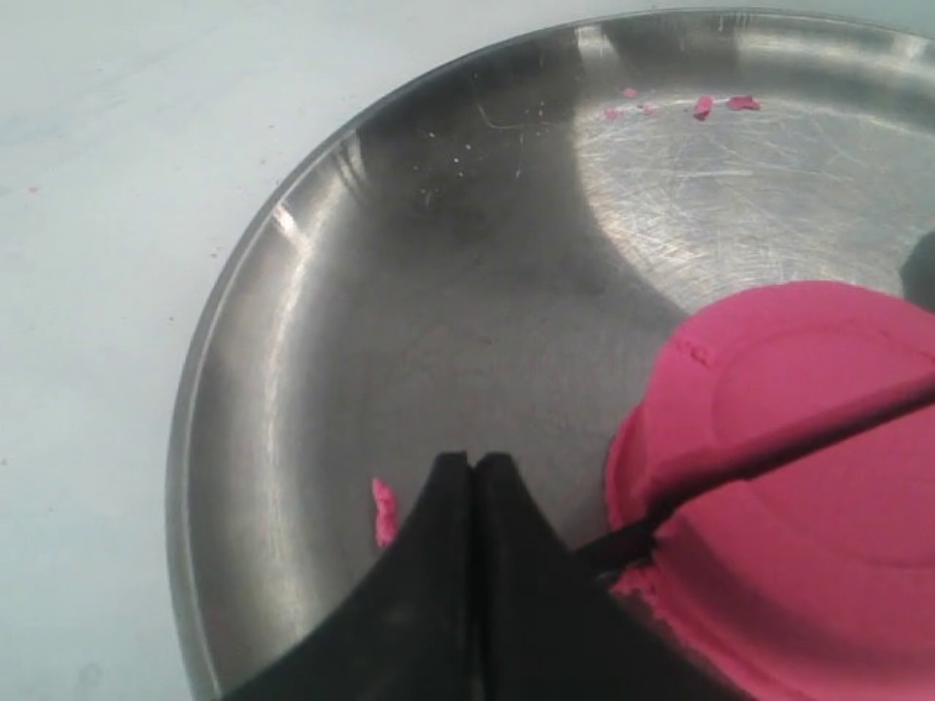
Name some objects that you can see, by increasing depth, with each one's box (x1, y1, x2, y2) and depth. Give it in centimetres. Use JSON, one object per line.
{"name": "pink modeling clay", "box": [606, 282, 935, 701], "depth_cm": 10.7}
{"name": "pink modeling clay", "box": [371, 478, 399, 548], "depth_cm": 15.0}
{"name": "round metal plate", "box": [168, 12, 935, 697], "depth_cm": 19.2}
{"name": "pink modeling clay", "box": [692, 95, 714, 121], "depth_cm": 22.4}
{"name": "pink modeling clay", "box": [728, 95, 761, 111], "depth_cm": 22.4}

